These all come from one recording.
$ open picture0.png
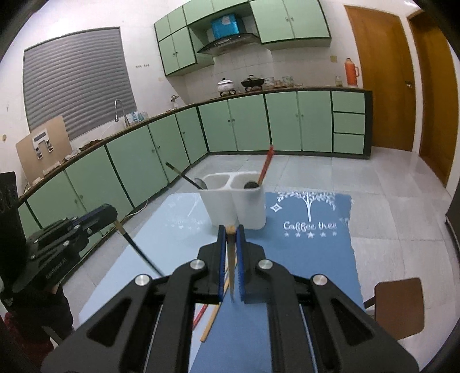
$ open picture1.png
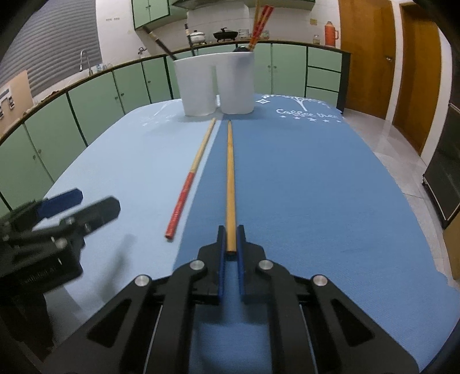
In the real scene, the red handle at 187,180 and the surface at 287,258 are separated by 12.1 cm, point to point.
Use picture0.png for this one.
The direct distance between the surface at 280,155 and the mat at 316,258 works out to 184.1 cm.
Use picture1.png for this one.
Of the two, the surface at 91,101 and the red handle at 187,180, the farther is the surface at 91,101.
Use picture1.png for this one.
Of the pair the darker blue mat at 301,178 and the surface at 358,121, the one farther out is the surface at 358,121.
